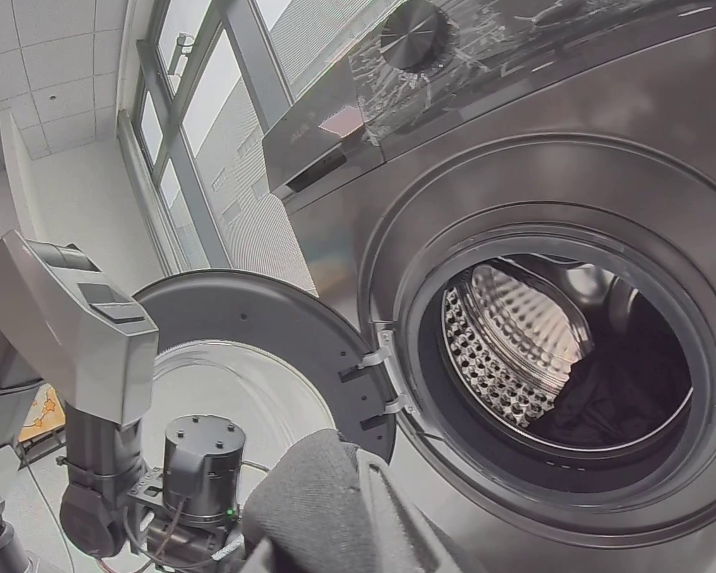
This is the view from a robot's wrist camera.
### Which one is closer to the lens, the surface at (239, 197) or the surface at (136, 113), in this image?
The surface at (239, 197).

### farther from camera: the surface at (521, 471) or the surface at (405, 421)?
The surface at (405, 421).

### How far is the surface at (136, 113) located from the surface at (127, 54)?
0.91 meters.

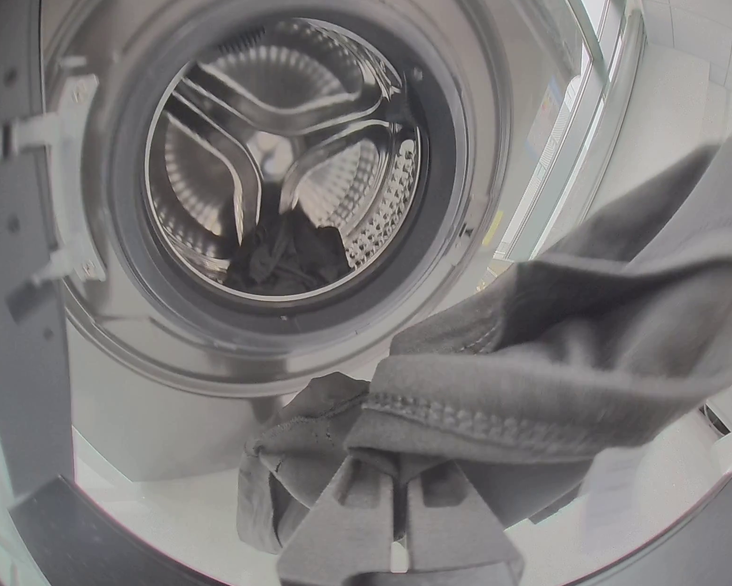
### Which one is closer to the lens, the surface at (289, 249) or the surface at (169, 318), in this image?
The surface at (169, 318).

### farther from camera: the surface at (381, 170) or the surface at (221, 106)?
The surface at (381, 170).

### How far is the surface at (221, 106) located from the surface at (274, 372)?
0.40 meters.

